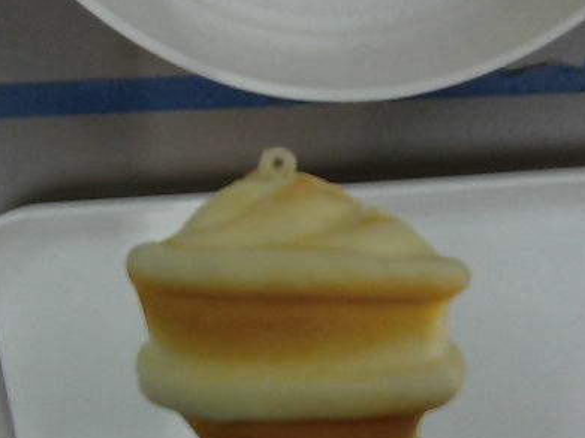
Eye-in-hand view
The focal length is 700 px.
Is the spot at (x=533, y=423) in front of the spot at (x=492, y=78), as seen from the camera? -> no
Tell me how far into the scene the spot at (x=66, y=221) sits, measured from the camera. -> approximately 206 mm
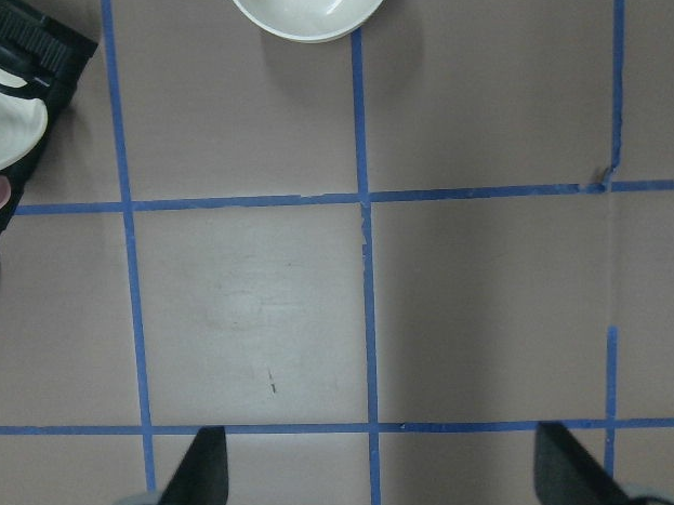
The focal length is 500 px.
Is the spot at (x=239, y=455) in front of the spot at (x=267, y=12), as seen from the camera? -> no
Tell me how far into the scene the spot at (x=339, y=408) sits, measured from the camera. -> approximately 522 mm
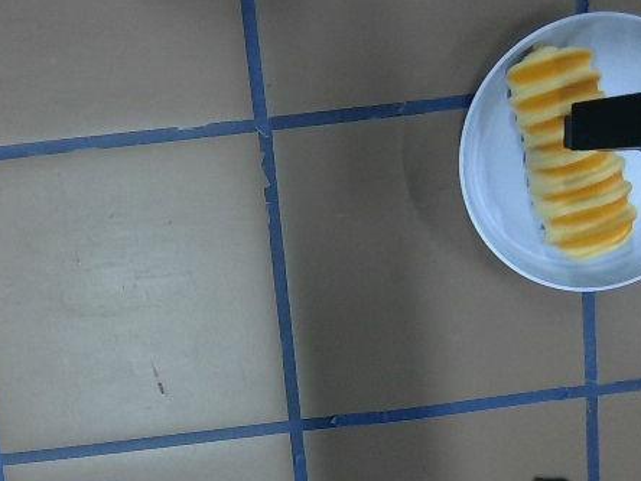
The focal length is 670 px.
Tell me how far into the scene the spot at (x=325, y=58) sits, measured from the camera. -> approximately 496 mm
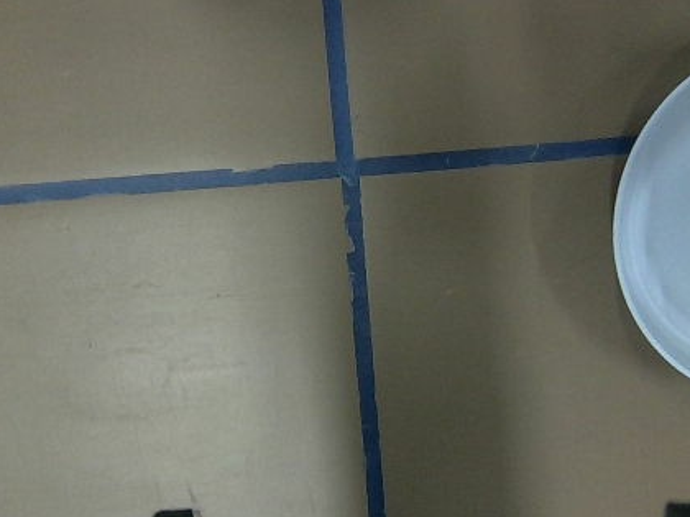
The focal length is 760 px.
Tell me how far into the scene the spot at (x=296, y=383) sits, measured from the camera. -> approximately 437 mm
